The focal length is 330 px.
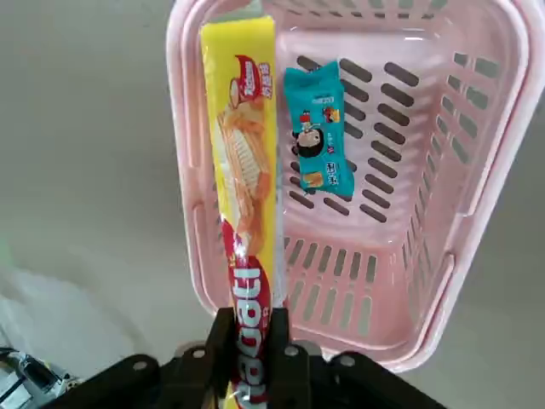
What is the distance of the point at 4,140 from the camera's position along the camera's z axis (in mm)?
508

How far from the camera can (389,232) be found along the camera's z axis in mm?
368

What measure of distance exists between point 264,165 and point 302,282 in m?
0.244

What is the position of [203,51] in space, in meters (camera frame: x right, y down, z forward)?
(-0.022, -0.049, 0.104)

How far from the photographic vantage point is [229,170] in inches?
4.42

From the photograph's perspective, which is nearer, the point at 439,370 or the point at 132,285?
the point at 439,370

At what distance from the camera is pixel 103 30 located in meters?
0.371

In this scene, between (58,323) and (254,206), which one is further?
(58,323)

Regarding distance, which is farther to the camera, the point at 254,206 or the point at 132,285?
the point at 132,285

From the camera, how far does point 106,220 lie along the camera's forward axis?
1.700 ft

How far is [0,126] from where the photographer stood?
1.630 ft

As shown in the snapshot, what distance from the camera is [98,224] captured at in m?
0.529

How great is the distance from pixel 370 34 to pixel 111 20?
0.922 feet

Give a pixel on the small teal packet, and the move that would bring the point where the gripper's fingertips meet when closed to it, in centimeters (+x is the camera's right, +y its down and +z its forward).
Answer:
[317, 128], offset (5.0, -12.8, 15.5)

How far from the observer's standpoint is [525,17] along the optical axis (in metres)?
0.139

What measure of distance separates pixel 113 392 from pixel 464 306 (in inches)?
15.90

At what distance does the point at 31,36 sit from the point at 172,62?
1.104 feet

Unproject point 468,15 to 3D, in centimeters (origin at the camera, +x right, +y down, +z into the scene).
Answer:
(10.3, -10.1, 17.4)
